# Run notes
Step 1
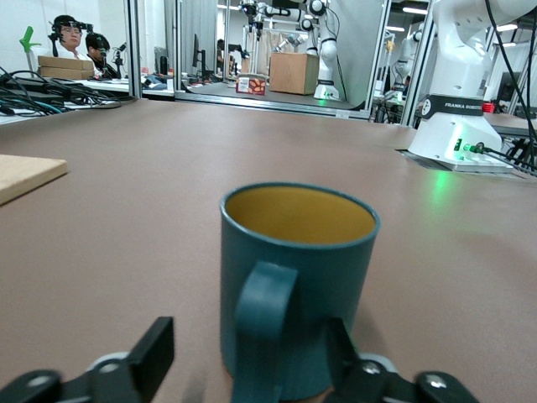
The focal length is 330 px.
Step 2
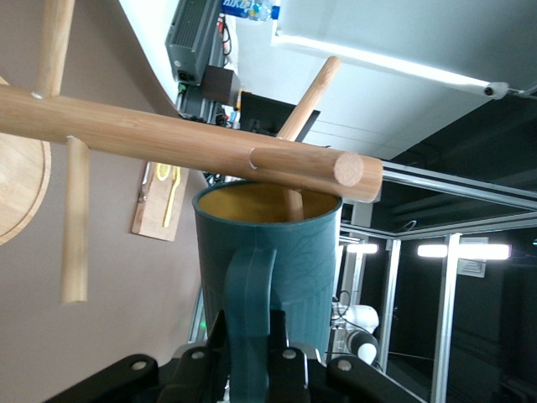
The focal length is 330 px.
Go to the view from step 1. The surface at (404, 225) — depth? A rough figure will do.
Approximately 40cm.

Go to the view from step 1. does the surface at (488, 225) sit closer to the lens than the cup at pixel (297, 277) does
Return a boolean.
false

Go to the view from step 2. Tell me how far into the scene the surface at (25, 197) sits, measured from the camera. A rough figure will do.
Maybe 32cm.

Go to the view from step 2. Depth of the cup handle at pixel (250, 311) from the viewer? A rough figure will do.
It's about 12cm away.

